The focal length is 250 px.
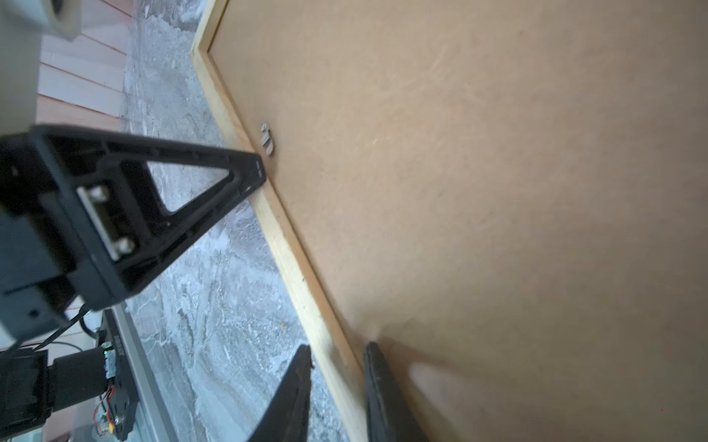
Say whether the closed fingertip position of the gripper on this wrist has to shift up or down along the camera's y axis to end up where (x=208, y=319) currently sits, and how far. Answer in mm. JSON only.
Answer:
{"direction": "down", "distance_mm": 31}

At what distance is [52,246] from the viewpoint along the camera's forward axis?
0.276 ft

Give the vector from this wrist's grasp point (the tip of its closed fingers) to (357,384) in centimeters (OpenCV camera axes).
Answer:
(0.9, 1.3, 0.6)

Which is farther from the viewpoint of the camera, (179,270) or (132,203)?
(179,270)

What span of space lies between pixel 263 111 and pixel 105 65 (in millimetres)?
571

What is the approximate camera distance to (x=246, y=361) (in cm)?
17.2

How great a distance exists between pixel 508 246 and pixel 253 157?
11.7 centimetres

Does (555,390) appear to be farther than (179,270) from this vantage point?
No

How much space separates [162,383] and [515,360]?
0.333 meters

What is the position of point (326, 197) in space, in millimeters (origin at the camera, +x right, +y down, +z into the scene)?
(-5, -9, 116)

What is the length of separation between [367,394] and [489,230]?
0.064m

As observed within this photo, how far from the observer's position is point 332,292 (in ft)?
0.363

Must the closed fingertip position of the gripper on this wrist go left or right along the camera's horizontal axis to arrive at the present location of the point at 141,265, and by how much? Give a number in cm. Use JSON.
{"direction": "left", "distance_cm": 8.2}

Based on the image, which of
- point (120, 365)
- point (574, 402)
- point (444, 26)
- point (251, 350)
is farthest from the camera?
point (120, 365)

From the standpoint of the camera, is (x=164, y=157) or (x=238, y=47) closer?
(x=164, y=157)

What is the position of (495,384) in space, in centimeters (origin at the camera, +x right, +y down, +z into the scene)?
(4.6, 4.5, 7.1)

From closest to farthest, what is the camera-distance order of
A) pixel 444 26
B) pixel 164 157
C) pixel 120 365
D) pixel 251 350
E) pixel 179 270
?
pixel 444 26
pixel 164 157
pixel 251 350
pixel 179 270
pixel 120 365

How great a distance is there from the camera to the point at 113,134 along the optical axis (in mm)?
94

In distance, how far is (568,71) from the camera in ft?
0.210

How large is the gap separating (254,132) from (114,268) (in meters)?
0.102

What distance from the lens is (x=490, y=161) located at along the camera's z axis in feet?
0.243

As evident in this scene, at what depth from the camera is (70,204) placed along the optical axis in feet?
0.282

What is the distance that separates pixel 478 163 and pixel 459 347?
2.12 inches

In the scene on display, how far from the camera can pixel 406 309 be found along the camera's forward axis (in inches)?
3.48

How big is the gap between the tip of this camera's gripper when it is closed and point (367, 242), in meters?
0.043

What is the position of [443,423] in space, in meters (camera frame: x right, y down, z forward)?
(0.035, 0.063, 0.080)

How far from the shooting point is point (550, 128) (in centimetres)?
6.6
